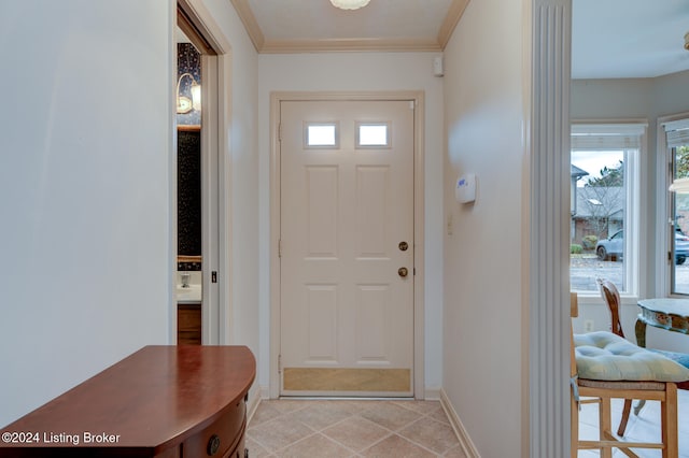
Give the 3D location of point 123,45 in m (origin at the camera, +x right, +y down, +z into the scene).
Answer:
(-0.64, -0.53, 1.07)

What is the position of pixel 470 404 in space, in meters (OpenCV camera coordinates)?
(0.69, 0.97, 2.03)

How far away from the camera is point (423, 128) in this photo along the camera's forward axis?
2.69 metres

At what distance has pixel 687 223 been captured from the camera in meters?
3.23

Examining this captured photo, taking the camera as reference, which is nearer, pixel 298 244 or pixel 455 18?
pixel 455 18

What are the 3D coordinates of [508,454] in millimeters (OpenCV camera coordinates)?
(673, 924, 1519)

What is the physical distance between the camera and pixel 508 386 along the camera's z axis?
5.02 feet

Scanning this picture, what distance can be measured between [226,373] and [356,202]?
76.4 inches

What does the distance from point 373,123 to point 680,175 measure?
2827mm

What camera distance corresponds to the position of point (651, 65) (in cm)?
312

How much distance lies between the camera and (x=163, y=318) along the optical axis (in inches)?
50.3

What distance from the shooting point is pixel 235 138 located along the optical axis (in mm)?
2139

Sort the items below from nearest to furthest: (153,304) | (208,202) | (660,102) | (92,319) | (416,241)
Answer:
(92,319), (153,304), (208,202), (416,241), (660,102)

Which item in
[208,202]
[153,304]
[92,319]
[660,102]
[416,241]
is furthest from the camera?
[660,102]

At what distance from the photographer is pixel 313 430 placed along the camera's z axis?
228cm

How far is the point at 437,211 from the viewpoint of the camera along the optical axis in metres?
2.70

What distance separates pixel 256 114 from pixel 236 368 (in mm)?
2129

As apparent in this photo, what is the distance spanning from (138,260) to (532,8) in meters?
1.57

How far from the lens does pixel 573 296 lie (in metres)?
1.42

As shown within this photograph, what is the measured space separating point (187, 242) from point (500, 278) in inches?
76.5

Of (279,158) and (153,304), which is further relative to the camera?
(279,158)

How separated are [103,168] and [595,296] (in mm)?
3987
